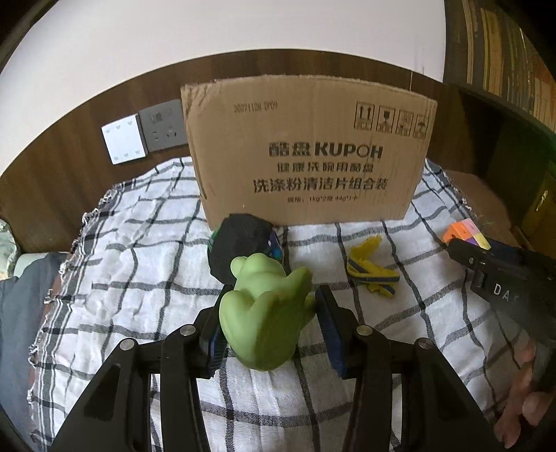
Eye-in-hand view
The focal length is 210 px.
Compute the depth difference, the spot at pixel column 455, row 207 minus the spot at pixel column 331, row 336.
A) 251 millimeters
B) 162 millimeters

B

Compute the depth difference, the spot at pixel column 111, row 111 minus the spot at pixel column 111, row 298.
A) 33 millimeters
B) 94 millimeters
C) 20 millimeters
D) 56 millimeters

B

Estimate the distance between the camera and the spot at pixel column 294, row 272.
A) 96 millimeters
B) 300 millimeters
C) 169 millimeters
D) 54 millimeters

A

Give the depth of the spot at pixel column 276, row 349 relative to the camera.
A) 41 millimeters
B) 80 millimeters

B

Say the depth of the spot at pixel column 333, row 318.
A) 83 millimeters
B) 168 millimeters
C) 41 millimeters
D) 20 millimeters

A

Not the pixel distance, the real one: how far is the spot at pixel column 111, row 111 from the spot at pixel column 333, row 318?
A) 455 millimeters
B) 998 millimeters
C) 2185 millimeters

A

